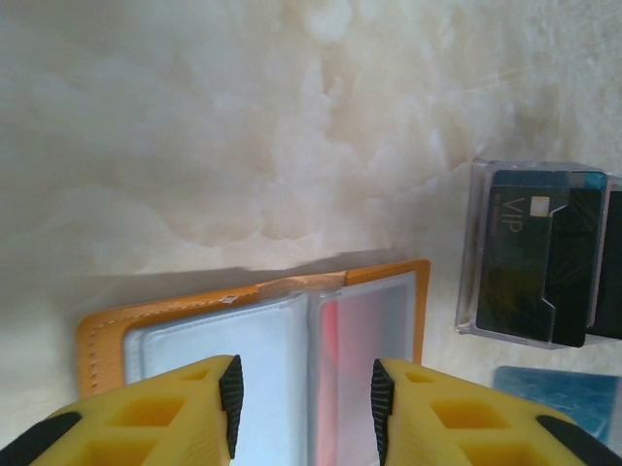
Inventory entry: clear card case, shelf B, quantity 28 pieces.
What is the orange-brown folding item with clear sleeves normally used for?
Holding cards or papers
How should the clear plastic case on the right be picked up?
Gently by its sides, keeping it level
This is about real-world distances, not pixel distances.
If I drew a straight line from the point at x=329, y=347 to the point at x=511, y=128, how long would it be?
About 20.0cm
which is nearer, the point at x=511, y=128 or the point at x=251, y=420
The point at x=251, y=420
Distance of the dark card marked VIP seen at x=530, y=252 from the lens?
About 21.2cm
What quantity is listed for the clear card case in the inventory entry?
28 pieces
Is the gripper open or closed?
Open
